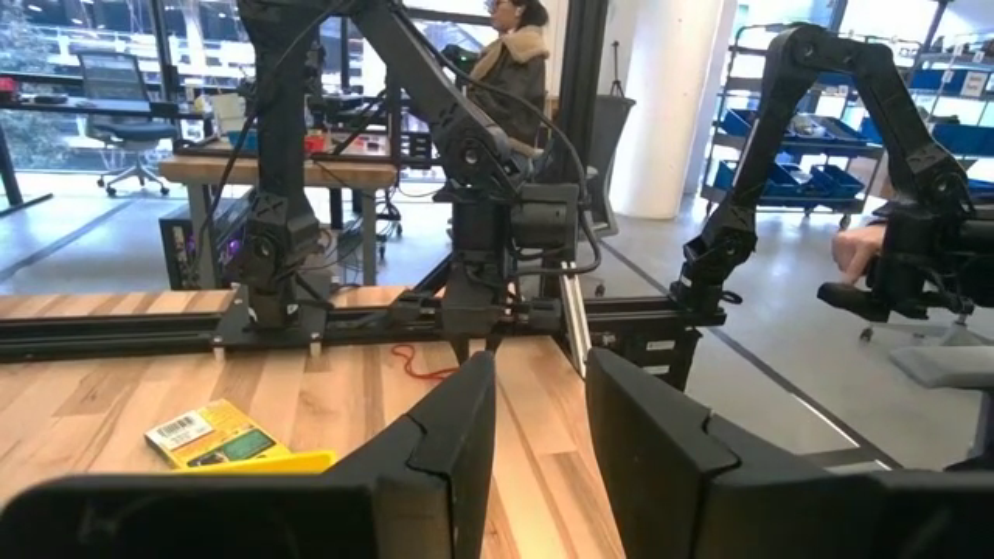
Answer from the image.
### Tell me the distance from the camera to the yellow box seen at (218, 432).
17.9 inches.

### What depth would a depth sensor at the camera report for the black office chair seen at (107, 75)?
140.3 inches.

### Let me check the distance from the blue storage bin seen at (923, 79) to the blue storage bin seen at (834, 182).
45.7 inches.

